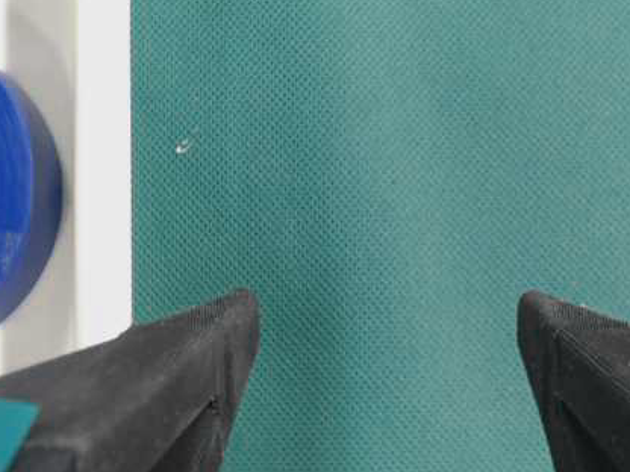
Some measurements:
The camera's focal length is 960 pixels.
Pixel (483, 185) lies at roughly 21.9 centimeters from the camera.
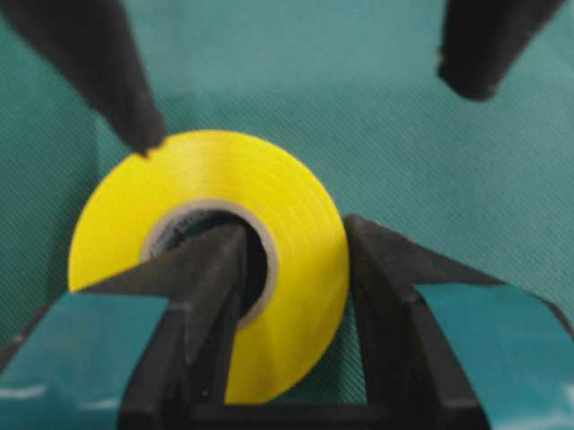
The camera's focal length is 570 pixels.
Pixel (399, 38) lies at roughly 16.2 centimeters from the camera.
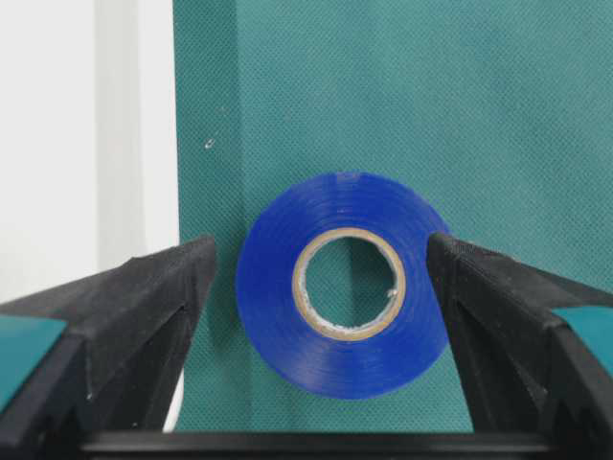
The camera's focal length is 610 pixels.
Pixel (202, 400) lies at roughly 21.7 centimeters from the camera.
